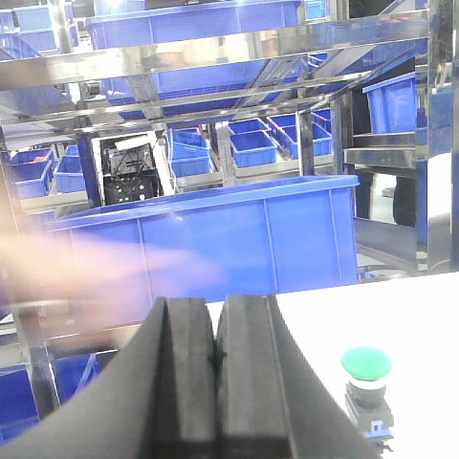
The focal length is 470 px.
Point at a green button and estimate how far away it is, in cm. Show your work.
Position in the image: (366, 367)
Edge pixels: (341, 364), (391, 364)
Span in pixels = 391 − 341 = 50 px
Physical span ≈ 3.6 cm
Depth = focal length × physical span / span in pixels = 470 × 3.6 / 50 = 33.8 cm
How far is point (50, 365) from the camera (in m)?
0.718
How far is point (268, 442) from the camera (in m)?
0.070
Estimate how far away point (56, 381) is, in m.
0.735
